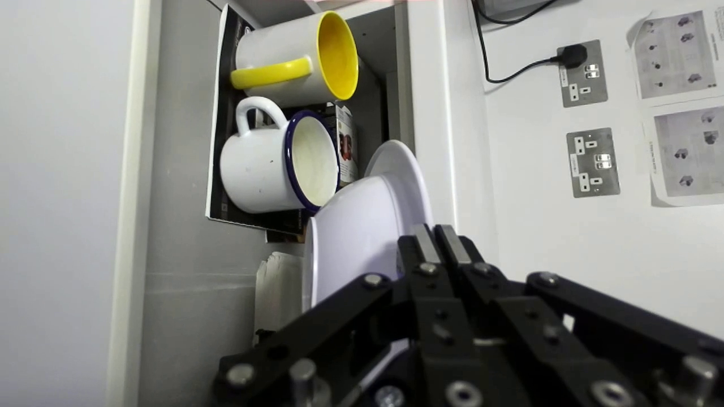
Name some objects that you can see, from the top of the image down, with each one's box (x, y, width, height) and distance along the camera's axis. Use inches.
- printed paper sheet: [633, 0, 91, 206]; 31.3 in
- black cardboard box: [205, 5, 104, 230]; 13.5 in
- white and yellow mug: [231, 11, 128, 96]; 13.5 in
- metal wall socket: [559, 40, 49, 67]; 33.6 in
- black power plug: [551, 44, 37, 25]; 34.1 in
- white enamel mug: [220, 97, 119, 116]; 13.1 in
- metal wall socket: [567, 128, 53, 70]; 32.6 in

